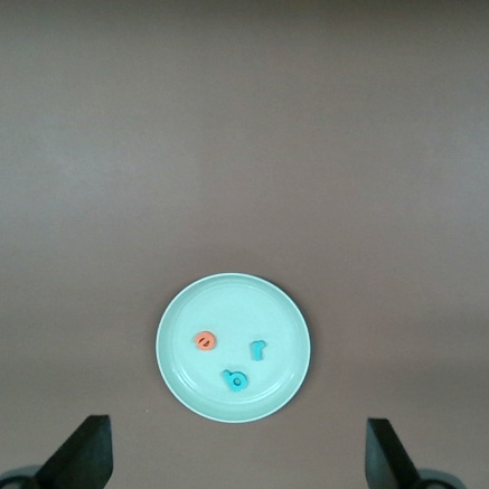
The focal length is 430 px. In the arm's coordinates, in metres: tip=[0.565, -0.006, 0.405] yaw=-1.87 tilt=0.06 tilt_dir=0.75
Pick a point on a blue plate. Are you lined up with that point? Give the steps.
Blue plate: at (240, 381)
Going straight down, the gripper lands at: (274, 290)
Error right in the picture ≈ -0.048 m
Error up in the picture ≈ -0.123 m
Picture right, in the arm's axes = (cos(yaw), sin(yaw)) = (cos(-1.87), sin(-1.87)) = (-0.295, -0.956)
Picture up, in the arm's axes = (-sin(yaw), cos(yaw)) = (0.956, -0.295)
Move = error right × picture right + error up × picture up = -0.048 × (-0.295, -0.956) + (-0.123) × (0.956, -0.295) = (-0.103, 0.082) m
Goal = tip + move = (0.565, -0.006) + (-0.103, 0.082) = (0.462, 0.076) m
Distance to move = √((-0.103)² + 0.082²) = 0.132 m
Lined up (within 0.02 m)? 0.132 ≥ 0.02, so no
